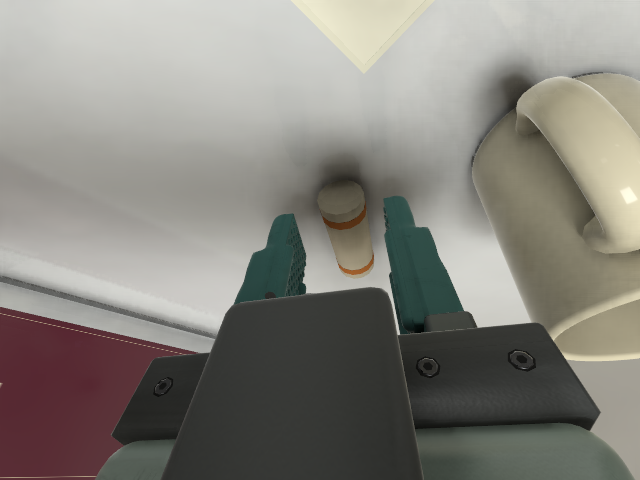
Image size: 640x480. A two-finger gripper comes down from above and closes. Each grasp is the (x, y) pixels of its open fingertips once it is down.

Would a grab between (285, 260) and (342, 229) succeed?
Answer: No

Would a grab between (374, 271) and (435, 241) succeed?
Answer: No

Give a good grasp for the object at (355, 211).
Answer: [[313, 231], [385, 220]]

